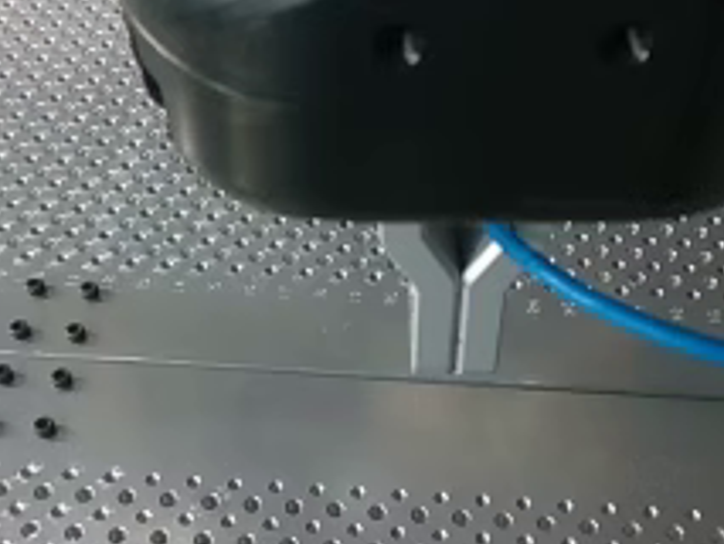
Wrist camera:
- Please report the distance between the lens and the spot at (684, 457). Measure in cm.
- 51 cm.
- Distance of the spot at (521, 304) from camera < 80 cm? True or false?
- True.
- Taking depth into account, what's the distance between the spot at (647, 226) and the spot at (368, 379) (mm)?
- 202 mm.
